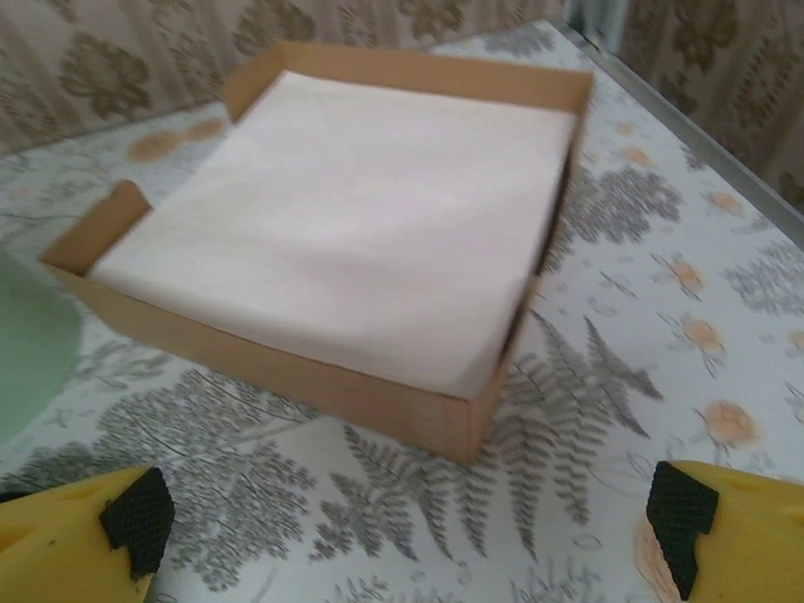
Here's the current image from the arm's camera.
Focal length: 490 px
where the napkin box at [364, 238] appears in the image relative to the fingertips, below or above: Above.
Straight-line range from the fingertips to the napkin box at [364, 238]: 15 centimeters.
